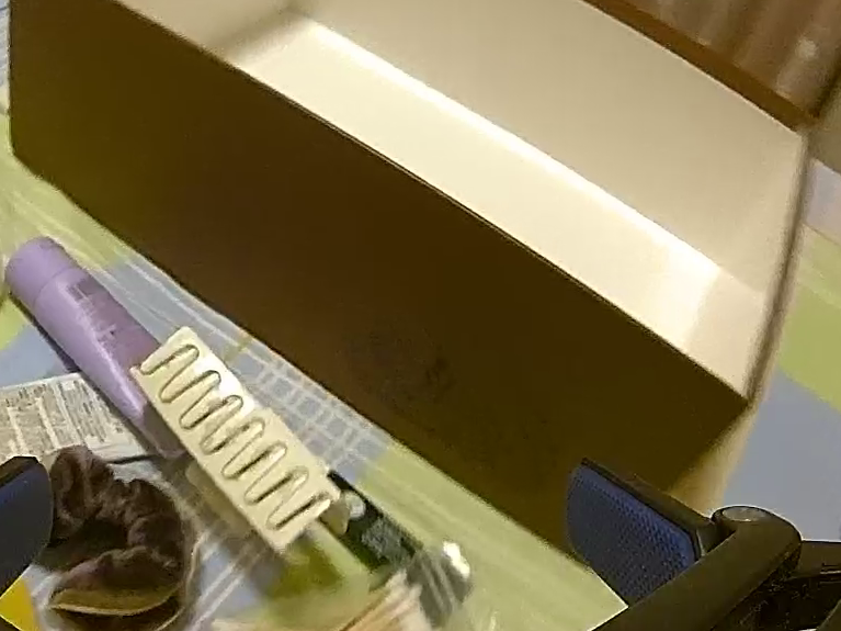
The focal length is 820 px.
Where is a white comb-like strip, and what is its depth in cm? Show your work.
Location: (238, 440)
Edges: (200, 466), (264, 407)
Apparent size = sqrt((264 - 200)^2 + (466 - 407)^2) = 87 px
Real size: about 2.9 cm
Distance = focal length * real size / apparent size = 820 * 2.9 / 87 = 27.3 cm
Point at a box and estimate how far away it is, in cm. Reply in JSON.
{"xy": [536, 306], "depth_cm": 25.3}
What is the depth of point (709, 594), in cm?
7.0
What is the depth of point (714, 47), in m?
1.373
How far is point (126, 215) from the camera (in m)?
0.365
